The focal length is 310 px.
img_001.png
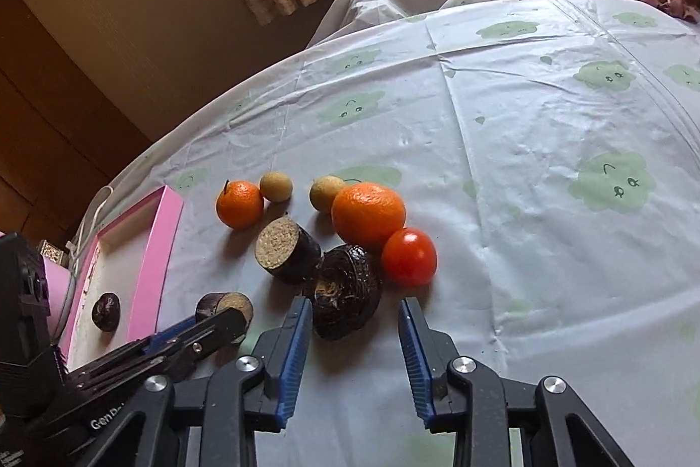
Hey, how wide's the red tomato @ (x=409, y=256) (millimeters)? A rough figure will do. around 28 mm
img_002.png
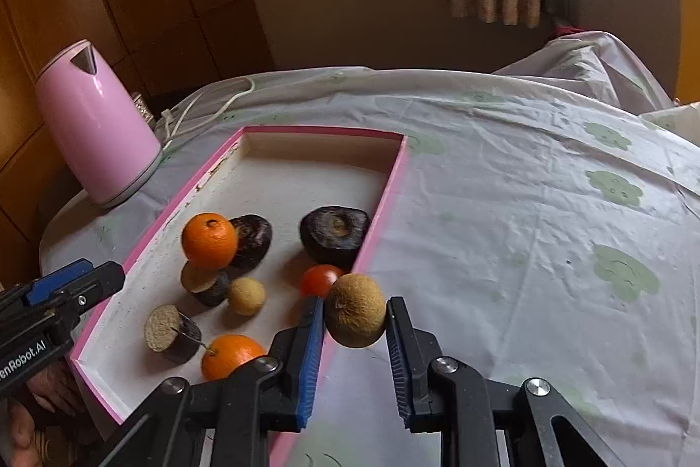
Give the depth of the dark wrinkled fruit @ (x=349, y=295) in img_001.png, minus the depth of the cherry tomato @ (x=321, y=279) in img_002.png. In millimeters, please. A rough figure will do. -40 mm
